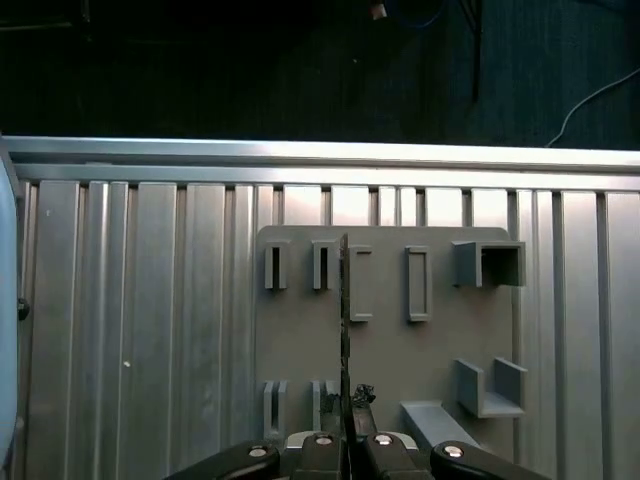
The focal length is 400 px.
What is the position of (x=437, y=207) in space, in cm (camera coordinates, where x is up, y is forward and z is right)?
(3.2, 33.1, 9.9)

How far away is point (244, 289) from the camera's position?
0.319 meters

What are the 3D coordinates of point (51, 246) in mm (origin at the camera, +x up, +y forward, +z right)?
(-1, 316, -215)

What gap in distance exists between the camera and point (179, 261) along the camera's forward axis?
0.319 m

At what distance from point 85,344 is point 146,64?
3.479ft

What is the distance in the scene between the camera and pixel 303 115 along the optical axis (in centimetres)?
114.6

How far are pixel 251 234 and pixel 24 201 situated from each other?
18.4cm

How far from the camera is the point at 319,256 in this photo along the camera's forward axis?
297mm

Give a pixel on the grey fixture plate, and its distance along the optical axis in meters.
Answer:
(385,350), 0.318 meters

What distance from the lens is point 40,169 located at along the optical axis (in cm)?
31.7

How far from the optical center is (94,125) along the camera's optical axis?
1.122 meters

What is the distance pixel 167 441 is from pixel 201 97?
1.030 meters

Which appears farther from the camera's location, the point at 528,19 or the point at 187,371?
the point at 528,19

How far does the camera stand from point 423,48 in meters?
1.174

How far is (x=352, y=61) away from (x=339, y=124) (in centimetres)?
19.4

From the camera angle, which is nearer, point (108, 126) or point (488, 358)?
point (488, 358)

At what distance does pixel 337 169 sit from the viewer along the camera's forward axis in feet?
1.080

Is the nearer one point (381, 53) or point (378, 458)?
point (378, 458)
